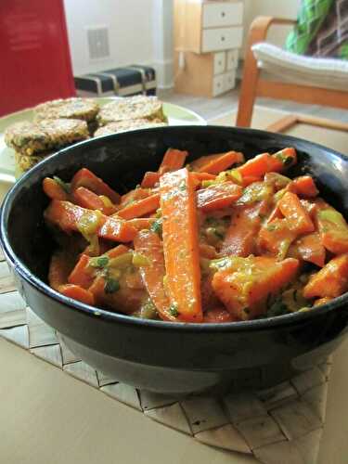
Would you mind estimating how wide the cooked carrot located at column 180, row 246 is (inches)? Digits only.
0.8
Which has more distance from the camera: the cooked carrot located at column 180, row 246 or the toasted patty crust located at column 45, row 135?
toasted patty crust
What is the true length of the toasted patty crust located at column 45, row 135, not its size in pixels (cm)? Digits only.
6.4
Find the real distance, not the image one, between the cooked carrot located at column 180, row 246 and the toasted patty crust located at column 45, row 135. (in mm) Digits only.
178
